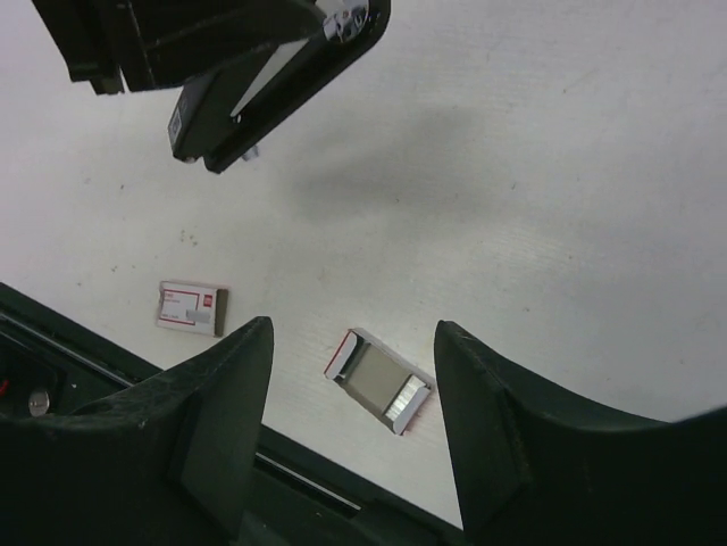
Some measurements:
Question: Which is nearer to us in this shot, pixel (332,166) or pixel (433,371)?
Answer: Pixel (433,371)

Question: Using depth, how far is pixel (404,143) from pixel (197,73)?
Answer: ~0.173 m

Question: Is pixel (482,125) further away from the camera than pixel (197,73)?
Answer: Yep

